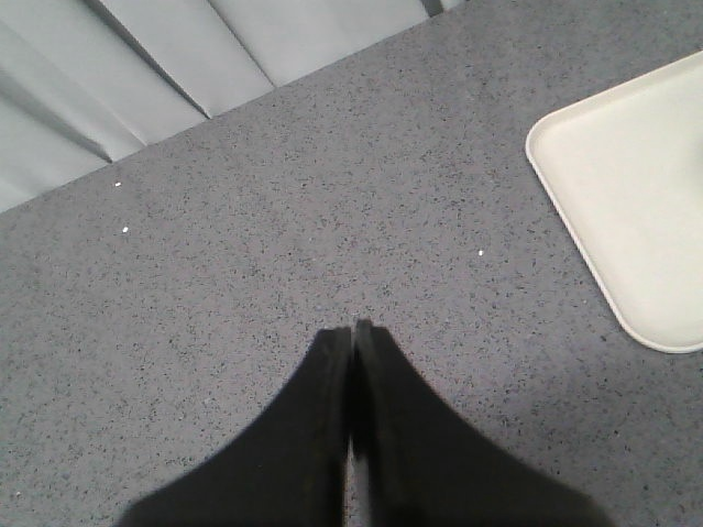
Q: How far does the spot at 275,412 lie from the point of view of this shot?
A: 0.083 metres
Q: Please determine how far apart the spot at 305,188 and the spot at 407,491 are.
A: 0.483 metres
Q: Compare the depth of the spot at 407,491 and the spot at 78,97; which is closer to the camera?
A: the spot at 407,491
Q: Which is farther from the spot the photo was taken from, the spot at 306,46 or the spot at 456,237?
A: the spot at 306,46
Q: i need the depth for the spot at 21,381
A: 0.549 metres
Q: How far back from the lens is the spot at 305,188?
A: 0.533 metres
